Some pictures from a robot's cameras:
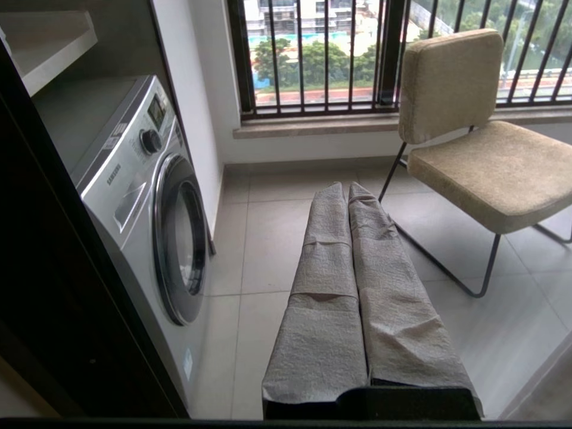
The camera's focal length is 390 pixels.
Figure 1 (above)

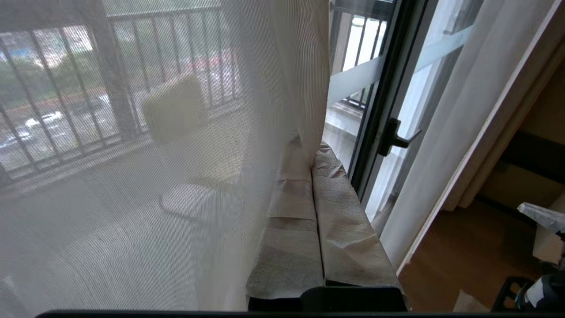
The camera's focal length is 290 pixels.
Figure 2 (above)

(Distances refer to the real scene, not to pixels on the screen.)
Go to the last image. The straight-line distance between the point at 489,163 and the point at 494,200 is 0.41 m.
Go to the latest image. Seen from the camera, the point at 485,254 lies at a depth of 1.89 m.
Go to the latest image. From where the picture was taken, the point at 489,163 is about 1.89 m away.
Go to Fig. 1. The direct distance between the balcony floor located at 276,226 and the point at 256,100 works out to 0.68 m.
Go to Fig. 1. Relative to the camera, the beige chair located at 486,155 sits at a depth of 1.51 m.
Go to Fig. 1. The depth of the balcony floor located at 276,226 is 1.81 m.
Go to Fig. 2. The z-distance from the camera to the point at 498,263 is 1.86 m.
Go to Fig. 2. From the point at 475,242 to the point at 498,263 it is 0.17 m.
